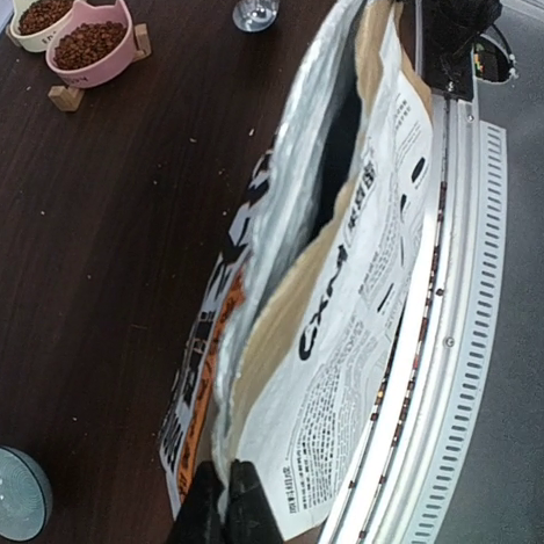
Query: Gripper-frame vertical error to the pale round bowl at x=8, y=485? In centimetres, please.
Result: It's 28.1cm down.
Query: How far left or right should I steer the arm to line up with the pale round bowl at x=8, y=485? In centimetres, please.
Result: About 24.8cm to the left, I think.
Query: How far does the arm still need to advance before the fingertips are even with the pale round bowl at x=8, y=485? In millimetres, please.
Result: Around 164mm to go.
